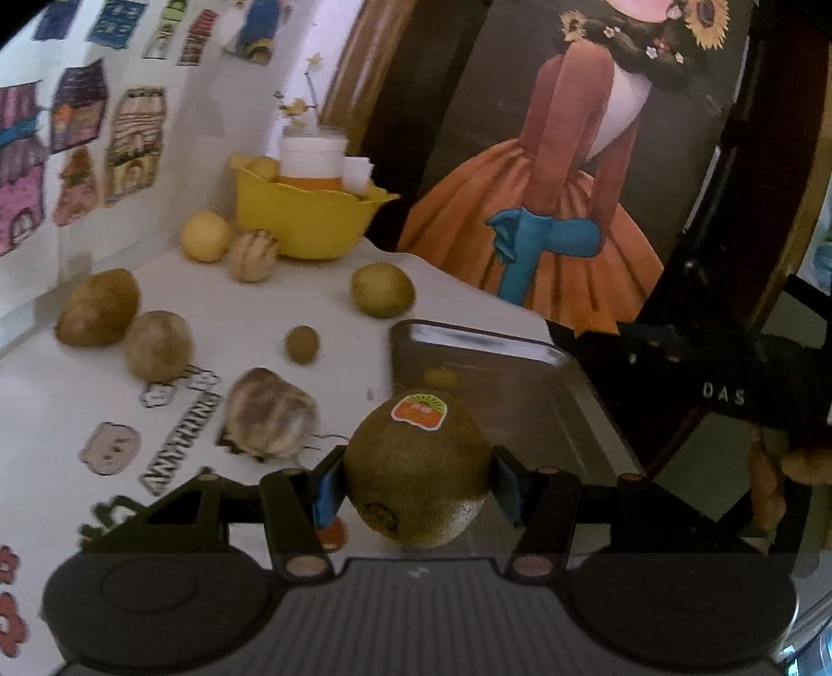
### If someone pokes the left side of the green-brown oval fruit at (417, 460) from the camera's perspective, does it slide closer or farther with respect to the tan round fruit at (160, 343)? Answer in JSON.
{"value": "farther"}

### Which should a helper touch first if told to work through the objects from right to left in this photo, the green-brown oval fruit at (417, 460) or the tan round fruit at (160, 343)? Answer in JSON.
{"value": "the green-brown oval fruit"}

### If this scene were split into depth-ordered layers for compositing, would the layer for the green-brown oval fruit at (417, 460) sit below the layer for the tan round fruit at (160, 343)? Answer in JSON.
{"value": "no"}

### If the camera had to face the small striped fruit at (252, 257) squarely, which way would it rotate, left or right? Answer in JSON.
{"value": "left"}

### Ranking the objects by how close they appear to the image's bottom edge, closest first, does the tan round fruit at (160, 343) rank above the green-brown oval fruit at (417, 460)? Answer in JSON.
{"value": "no"}

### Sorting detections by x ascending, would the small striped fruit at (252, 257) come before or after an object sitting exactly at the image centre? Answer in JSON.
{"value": "before"}

